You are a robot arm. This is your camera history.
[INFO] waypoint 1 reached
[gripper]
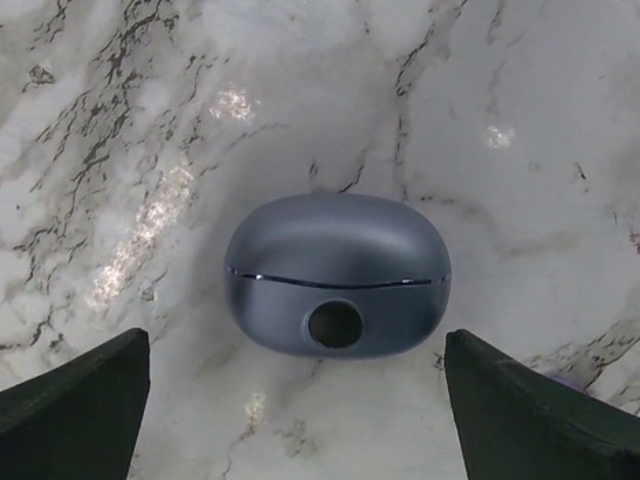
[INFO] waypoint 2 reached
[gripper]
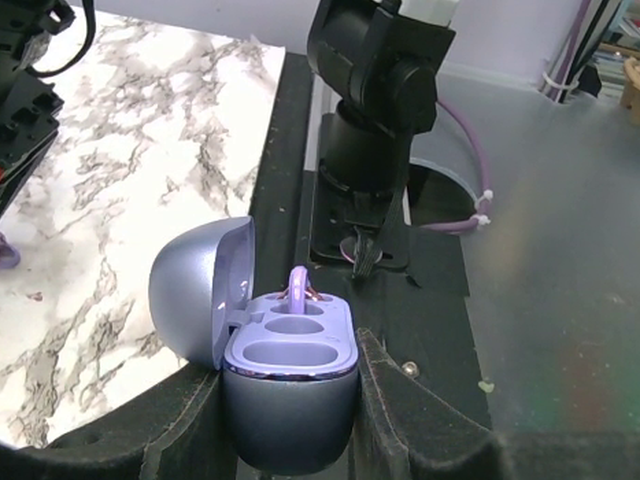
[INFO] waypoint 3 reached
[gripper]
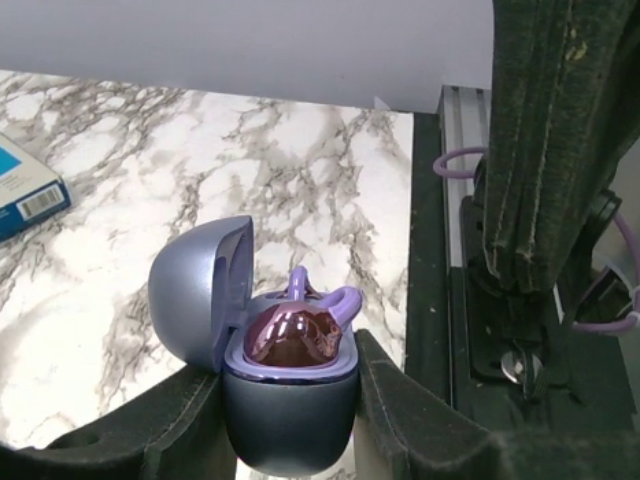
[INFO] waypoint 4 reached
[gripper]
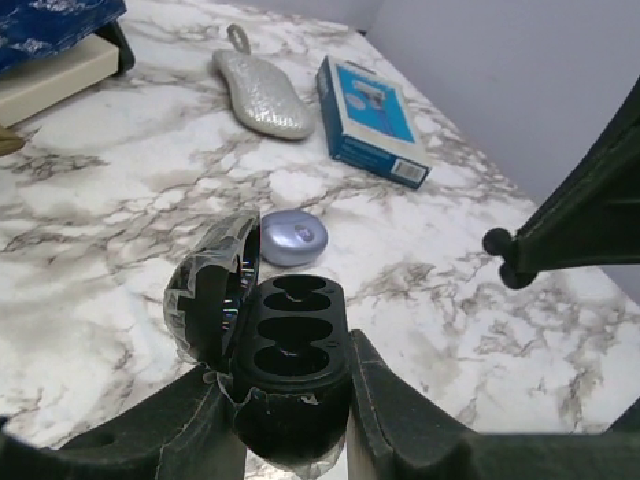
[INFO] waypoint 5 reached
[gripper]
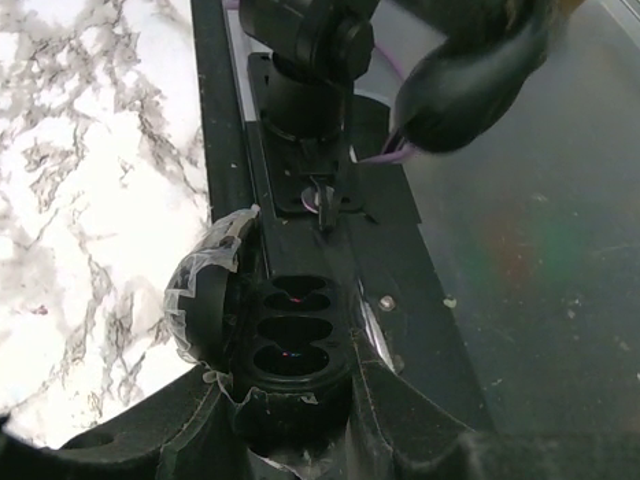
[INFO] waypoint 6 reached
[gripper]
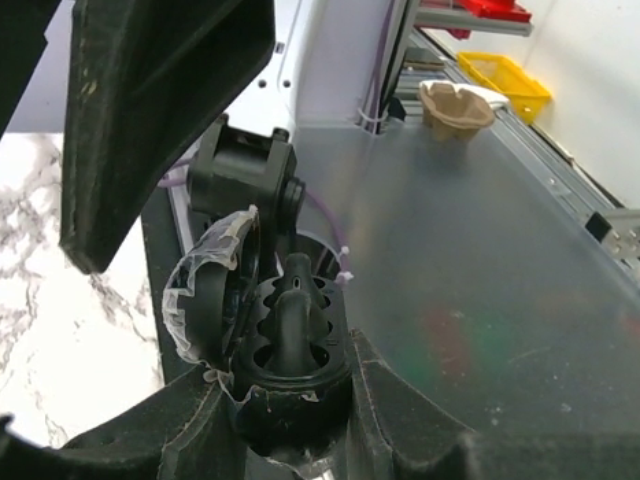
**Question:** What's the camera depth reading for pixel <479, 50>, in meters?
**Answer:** 2.909

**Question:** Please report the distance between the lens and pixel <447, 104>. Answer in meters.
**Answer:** 0.805

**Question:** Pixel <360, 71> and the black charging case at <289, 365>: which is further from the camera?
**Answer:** pixel <360, 71>

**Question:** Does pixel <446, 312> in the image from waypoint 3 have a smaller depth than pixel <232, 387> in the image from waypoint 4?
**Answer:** No.

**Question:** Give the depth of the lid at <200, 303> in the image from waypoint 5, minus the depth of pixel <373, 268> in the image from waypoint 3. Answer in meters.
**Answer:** -0.358

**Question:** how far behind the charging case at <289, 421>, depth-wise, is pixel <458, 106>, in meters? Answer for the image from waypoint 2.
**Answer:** 0.501

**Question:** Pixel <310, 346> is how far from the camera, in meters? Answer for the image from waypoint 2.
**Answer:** 0.107

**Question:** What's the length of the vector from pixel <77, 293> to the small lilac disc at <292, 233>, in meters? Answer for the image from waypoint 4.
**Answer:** 0.161

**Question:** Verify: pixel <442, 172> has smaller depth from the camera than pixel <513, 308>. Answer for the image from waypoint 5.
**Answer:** No.

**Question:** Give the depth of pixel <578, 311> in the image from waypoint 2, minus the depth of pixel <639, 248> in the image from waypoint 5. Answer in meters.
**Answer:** -0.072

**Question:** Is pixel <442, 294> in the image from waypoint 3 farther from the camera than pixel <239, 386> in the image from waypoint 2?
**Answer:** Yes.

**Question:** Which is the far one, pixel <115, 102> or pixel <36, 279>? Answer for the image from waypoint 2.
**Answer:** pixel <115, 102>

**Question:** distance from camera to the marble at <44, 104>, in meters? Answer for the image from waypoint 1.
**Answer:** 0.154

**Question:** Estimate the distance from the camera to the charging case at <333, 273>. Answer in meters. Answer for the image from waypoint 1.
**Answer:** 0.138

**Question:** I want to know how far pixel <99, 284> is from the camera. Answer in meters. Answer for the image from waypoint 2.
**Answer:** 0.321

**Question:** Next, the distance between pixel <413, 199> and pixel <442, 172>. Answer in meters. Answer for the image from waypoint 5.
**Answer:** 0.048

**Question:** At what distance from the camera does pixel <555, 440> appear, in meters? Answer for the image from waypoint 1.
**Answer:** 0.078

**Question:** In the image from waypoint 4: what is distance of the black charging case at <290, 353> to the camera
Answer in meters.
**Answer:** 0.108

